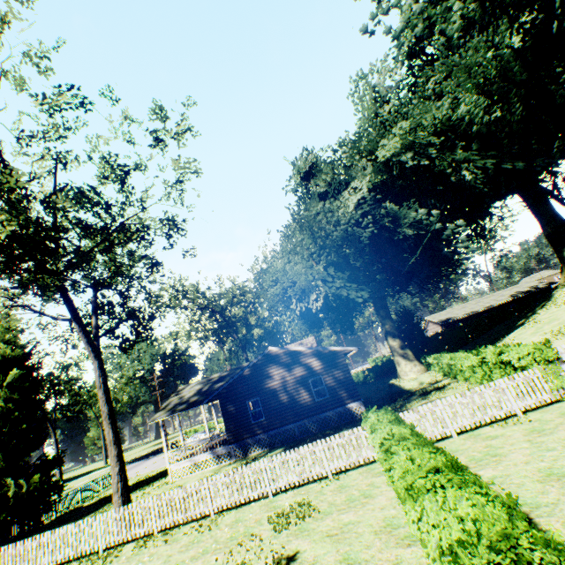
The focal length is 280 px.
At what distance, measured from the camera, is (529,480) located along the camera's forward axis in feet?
22.1

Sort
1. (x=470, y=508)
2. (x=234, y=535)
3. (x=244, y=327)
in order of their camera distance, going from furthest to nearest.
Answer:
1. (x=244, y=327)
2. (x=234, y=535)
3. (x=470, y=508)

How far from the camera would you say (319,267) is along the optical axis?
1120 inches

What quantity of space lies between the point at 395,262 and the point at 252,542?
24.1 metres

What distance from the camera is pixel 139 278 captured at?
24.9 meters

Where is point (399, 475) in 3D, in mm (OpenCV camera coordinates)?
(2239, 3691, 5406)

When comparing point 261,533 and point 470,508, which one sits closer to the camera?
point 470,508

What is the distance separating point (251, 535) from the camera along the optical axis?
8781 millimetres

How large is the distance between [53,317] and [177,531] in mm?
12791

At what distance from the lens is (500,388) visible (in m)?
10.9

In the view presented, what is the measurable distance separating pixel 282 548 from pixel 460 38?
1367 inches

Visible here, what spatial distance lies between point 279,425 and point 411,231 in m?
17.1

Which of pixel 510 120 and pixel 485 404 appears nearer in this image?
pixel 485 404

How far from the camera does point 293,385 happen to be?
69.4ft

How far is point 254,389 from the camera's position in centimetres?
2153

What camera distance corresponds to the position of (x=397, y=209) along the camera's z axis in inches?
855

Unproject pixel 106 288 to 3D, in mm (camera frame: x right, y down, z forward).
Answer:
(-12576, 410, 20172)

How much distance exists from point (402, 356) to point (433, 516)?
1060 inches

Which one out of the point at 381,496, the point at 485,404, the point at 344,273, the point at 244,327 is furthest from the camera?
the point at 244,327

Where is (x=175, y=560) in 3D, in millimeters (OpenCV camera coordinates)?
(-3390, 8776, 8930)

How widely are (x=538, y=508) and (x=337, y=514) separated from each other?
16.0 ft

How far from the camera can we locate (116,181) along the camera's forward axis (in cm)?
1505

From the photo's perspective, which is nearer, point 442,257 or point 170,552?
point 170,552
